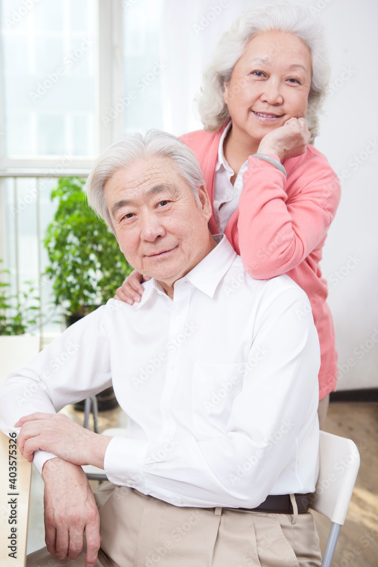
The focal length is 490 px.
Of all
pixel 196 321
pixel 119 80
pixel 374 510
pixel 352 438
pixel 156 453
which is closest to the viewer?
pixel 156 453

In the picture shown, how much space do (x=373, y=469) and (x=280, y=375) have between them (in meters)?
1.86

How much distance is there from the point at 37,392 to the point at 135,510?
0.37 m

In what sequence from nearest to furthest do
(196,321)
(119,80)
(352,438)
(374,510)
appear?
(196,321) < (374,510) < (352,438) < (119,80)

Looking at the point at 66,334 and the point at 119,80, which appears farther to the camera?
the point at 119,80

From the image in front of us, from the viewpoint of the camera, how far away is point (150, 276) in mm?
1181

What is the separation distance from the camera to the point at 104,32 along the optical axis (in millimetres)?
3434

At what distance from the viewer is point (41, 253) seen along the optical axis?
371cm

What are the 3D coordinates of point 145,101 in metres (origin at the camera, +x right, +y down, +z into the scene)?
(-0.32, -1.32, 3.55)

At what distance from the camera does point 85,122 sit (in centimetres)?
357

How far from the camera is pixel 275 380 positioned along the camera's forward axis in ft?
3.15

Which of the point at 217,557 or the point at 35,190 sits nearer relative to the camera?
the point at 217,557

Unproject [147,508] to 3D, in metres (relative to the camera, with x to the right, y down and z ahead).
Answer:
(-0.09, 0.48, 1.05)

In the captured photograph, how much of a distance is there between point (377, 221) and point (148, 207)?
2.29 meters

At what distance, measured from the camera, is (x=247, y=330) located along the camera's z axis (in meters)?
1.08

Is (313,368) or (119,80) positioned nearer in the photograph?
(313,368)

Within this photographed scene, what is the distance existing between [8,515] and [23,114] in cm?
323

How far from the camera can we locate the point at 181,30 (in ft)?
10.0

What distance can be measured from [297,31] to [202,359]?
85cm

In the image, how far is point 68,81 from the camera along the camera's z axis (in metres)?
3.47

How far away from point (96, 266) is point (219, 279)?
75.9 inches

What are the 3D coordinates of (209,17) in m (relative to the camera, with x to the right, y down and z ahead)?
(0.12, -1.57, 2.89)

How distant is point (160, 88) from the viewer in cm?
351
